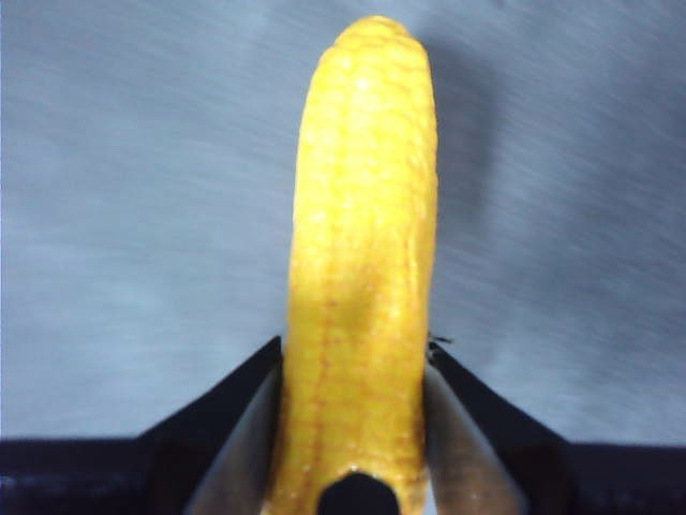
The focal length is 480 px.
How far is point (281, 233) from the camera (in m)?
0.17
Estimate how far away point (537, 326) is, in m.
0.16
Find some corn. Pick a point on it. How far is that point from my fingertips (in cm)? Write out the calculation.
Where the fingertips would meet: at (351, 349), depth ≈ 13.4 cm
Corn: at (364, 193), depth ≈ 10.2 cm
Forward = object depth - fingertip depth = 10.2 - 13.4 = -3.2 cm
Right of the fingertips ≈ 0.3 cm
Down from the fingertips ≈ -3.9 cm
Straight-line distance = √(forward² + right² + down²) = √((-3.2)² + 0.3² + (-3.9)²) = 5.1 cm
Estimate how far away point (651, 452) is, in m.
0.06
